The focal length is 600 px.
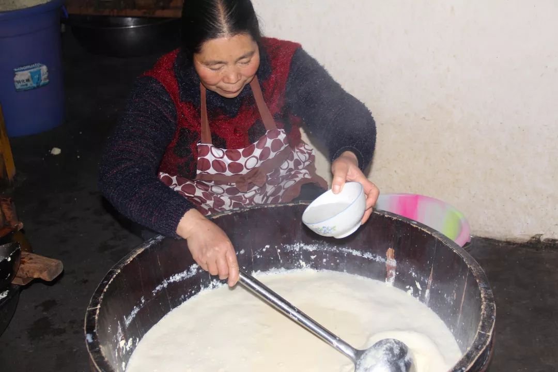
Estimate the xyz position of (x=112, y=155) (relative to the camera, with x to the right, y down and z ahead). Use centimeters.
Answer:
(-52, -9, 185)

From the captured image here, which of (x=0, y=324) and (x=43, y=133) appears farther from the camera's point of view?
(x=43, y=133)

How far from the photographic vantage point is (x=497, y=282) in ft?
9.11

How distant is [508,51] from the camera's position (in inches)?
101

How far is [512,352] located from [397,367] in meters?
1.11

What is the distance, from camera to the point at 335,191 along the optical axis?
1767mm

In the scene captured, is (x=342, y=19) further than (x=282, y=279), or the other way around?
(x=342, y=19)

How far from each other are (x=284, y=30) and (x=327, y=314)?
1.43 m

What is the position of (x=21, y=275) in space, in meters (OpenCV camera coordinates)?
(-1.06, 0.37, 2.46)

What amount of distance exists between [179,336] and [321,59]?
4.98 feet

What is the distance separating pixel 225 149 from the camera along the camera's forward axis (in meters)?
2.17

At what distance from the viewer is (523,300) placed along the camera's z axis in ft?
8.73

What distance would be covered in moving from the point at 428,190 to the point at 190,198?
1302 mm

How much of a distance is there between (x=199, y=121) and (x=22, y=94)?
2.71 metres

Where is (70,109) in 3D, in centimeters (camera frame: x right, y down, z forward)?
(-170, -62, 486)

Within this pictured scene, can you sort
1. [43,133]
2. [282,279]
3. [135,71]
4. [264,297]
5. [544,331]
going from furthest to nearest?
[135,71], [43,133], [544,331], [282,279], [264,297]

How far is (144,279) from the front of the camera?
1.79 metres

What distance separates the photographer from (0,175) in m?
3.67

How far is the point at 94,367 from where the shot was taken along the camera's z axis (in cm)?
132

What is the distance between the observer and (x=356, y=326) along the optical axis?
182 centimetres

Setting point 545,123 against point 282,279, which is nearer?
point 282,279

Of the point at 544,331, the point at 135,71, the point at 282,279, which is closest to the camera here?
the point at 282,279

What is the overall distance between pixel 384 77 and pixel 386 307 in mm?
1240
